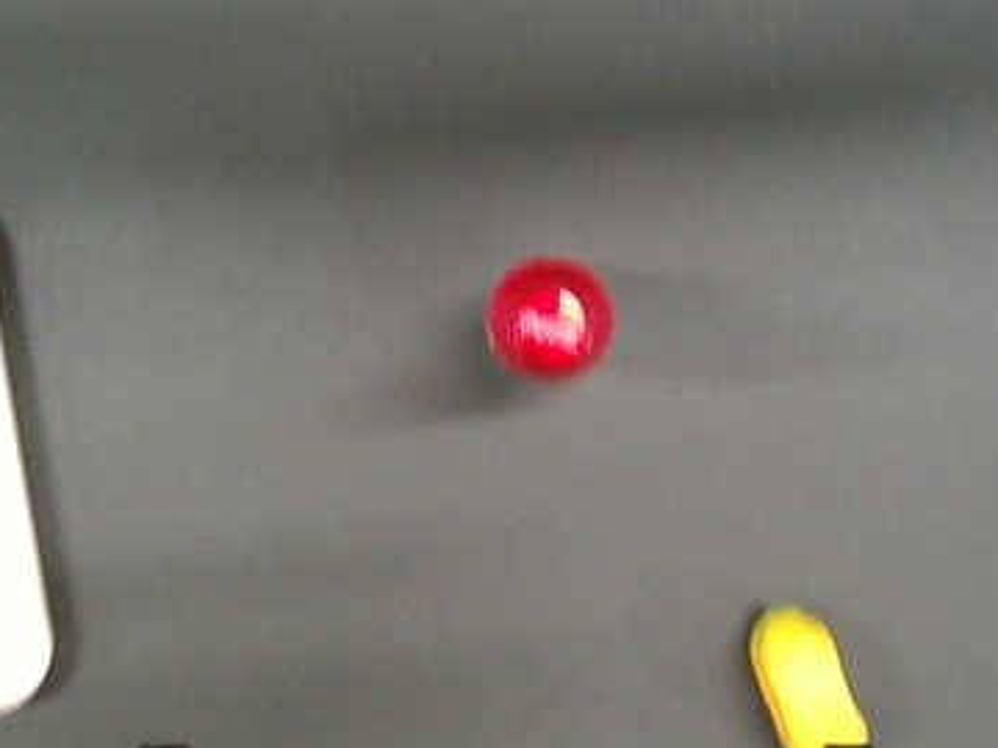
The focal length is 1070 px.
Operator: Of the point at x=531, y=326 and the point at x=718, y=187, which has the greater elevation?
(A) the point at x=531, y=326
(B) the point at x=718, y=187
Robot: (A)
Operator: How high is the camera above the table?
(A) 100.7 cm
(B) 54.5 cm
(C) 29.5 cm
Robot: (B)
